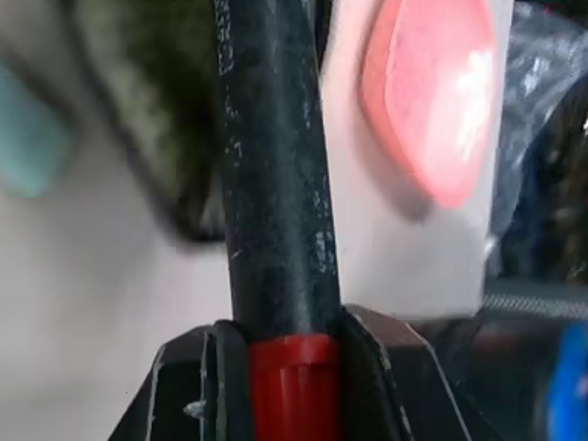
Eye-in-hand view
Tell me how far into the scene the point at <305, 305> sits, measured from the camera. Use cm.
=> It's 9.2 cm away.
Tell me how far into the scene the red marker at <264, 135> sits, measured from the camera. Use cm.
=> It's 9.8 cm away.
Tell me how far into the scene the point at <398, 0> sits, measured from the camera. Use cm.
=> It's 37.5 cm away.
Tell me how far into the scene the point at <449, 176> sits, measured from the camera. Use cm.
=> It's 44.8 cm away.
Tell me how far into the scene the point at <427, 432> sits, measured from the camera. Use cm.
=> It's 6.5 cm away.
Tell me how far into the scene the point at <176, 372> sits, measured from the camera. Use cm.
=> It's 7.4 cm away.
